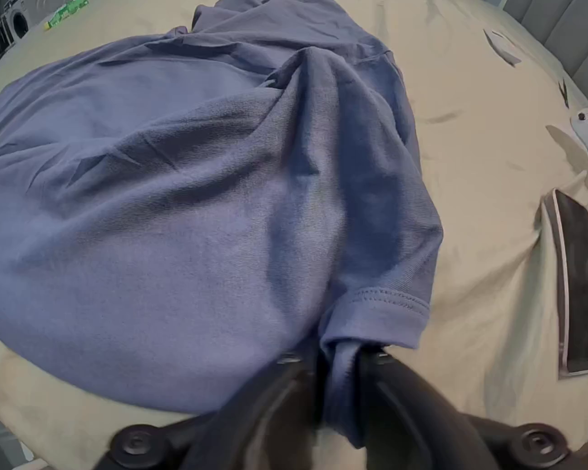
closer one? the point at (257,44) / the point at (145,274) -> point at (145,274)
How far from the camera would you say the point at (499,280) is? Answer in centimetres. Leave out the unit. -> 12.4
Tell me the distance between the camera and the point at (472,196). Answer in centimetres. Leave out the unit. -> 14.7
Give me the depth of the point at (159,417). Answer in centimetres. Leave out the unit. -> 9.9
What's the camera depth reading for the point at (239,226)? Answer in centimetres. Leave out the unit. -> 13.1
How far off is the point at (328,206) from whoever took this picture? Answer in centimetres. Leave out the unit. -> 13.0
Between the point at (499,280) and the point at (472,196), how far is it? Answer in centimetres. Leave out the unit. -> 6.1
